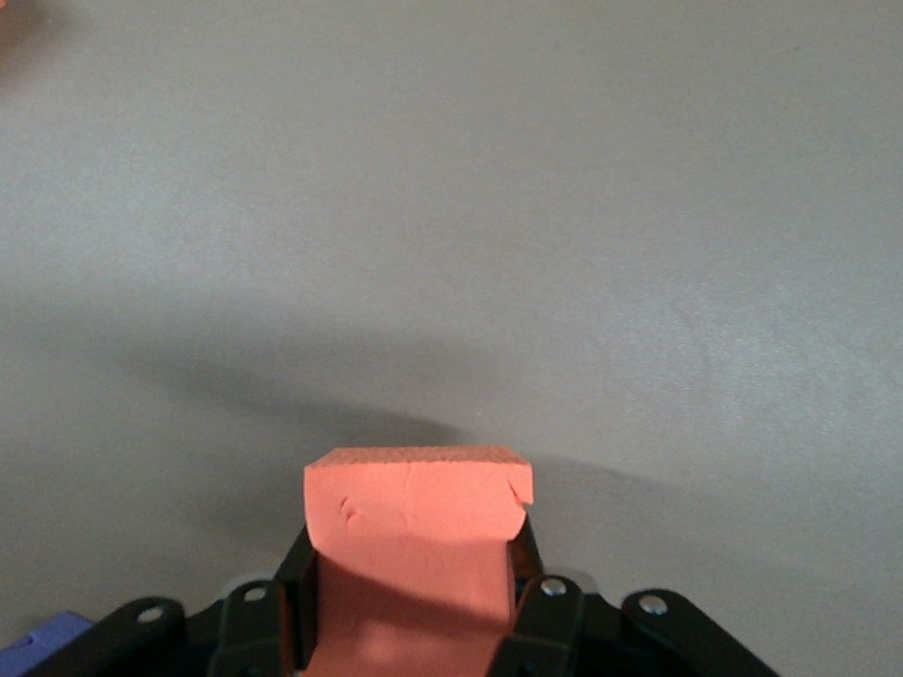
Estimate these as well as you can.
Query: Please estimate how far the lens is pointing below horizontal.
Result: about 83°
